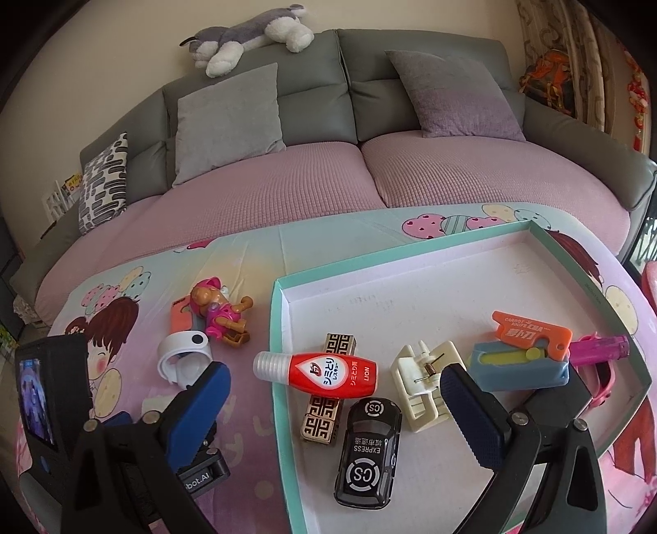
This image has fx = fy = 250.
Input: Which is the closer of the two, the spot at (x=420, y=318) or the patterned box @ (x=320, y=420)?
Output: patterned box @ (x=320, y=420)
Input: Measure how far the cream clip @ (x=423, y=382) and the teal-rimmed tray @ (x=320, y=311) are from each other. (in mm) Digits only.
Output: 120
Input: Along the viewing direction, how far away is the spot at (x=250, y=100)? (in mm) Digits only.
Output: 607
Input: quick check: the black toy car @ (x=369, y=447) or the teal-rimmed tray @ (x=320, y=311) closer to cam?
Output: black toy car
